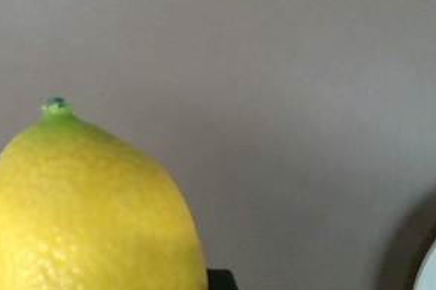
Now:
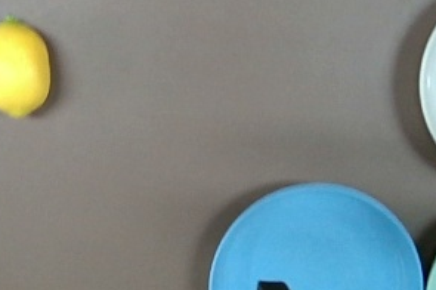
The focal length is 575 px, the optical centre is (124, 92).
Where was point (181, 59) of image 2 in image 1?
[131, 136]
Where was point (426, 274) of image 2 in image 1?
out of view
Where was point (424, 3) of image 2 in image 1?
out of view
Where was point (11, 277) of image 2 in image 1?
out of view
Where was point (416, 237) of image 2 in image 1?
out of view
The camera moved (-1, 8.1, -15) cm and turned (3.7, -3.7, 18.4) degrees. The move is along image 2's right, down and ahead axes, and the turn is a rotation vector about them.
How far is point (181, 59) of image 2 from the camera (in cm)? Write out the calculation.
Same point in image 1: (131, 136)
Lens distortion: small
With the camera's turn undone = (131, 136) rotated by (-3.7, 3.7, -18.4) degrees = (187, 163)
Parallax in y = 163 - 59 = 104 px
Pixels from centre = 163 - 92 = 71 px
Depth = (focal length · move down - pixels from centre · move ahead) / parallax = (575 · 8.1 - 71 · (-15)) / 104 = (4657.5 - (-1065)) / 104 = 5722.5 / 104 = 55.0 cm
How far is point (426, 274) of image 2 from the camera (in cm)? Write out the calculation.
Same point in image 1: out of view, so can't triangulate
Estimated depth ≈ 54.8 cm
